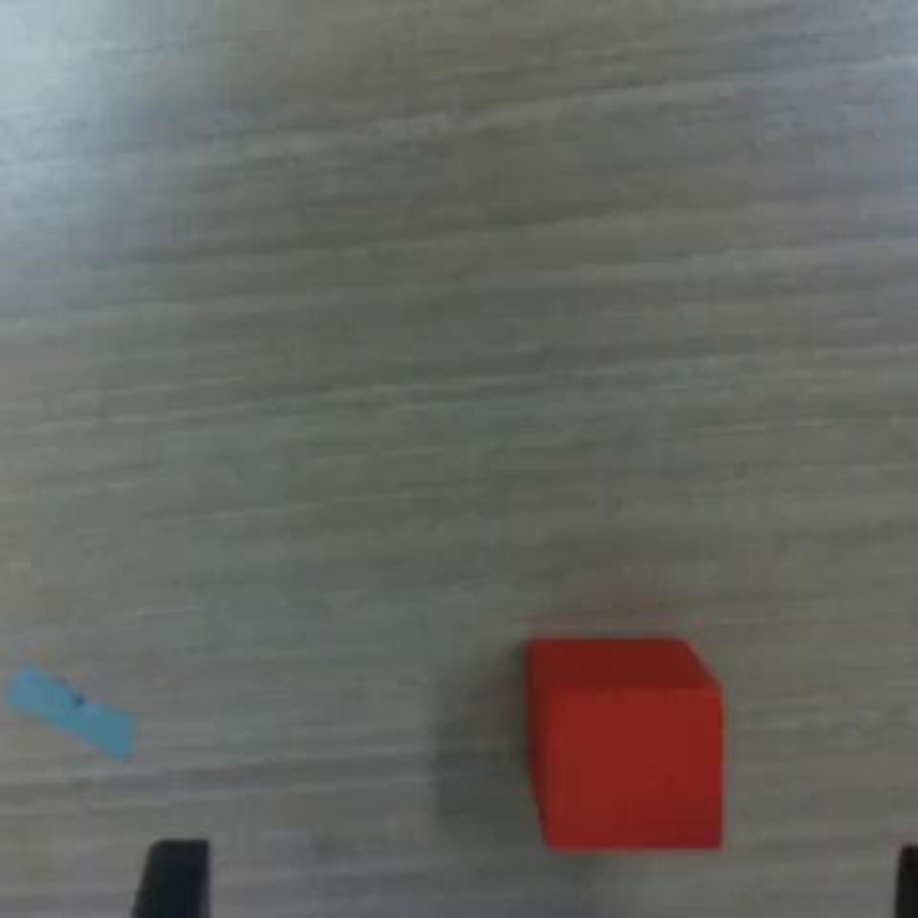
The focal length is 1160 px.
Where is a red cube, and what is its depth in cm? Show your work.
Location: (622, 708)
Edge pixels: (625, 639), (625, 848)
Apparent size = 848 - 639 = 209 px
True size ≈ 3.3 cm
Depth = focal length * true size / apparent size = 1160 * 3.3 / 209 = 18.3 cm
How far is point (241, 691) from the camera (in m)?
0.203
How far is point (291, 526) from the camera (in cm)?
19.7
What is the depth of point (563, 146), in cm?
18.4
